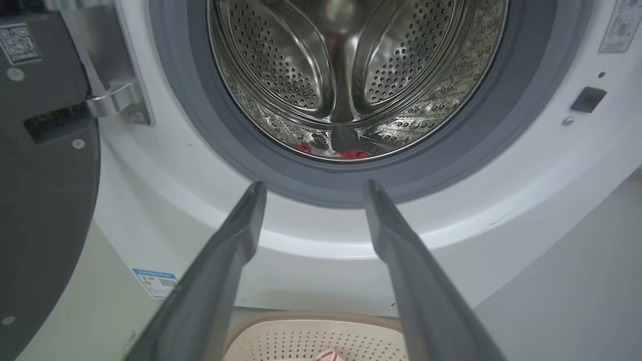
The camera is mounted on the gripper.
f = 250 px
- Depth comparison between the spot at pixel 584,58 and the machine at 311,236: which is farther? Answer in a sentence.
- Out of the spot at pixel 584,58 and the machine at 311,236, the one further from the camera is the machine at 311,236.
- Check whether the distance from the camera to the spot at pixel 392,129 exceeds 80 cm. (Y/N)
- N
- Note to self: check how much farther the spot at pixel 511,139 is from the camera than the spot at pixel 95,85. Answer in a sentence.
- Compared with the spot at pixel 95,85, the spot at pixel 511,139 is farther from the lens by 4.4 cm.
